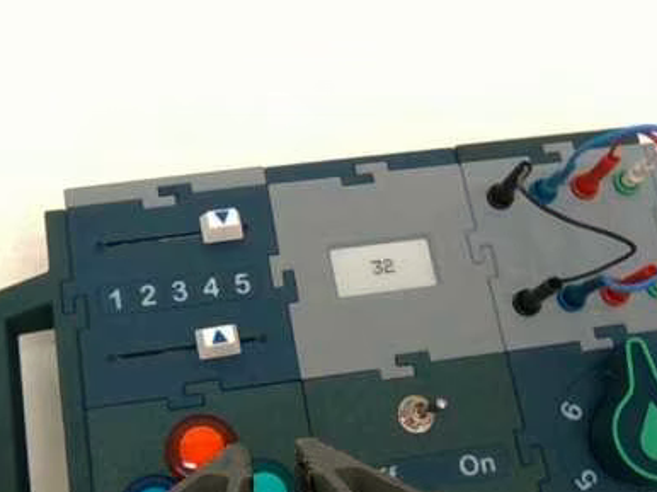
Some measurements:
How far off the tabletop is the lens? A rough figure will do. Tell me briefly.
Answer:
It's 16 inches up.
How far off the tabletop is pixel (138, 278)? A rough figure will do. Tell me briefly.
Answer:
It's 3 inches up.
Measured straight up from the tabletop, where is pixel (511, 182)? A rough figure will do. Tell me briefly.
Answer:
Its height is 3 inches.
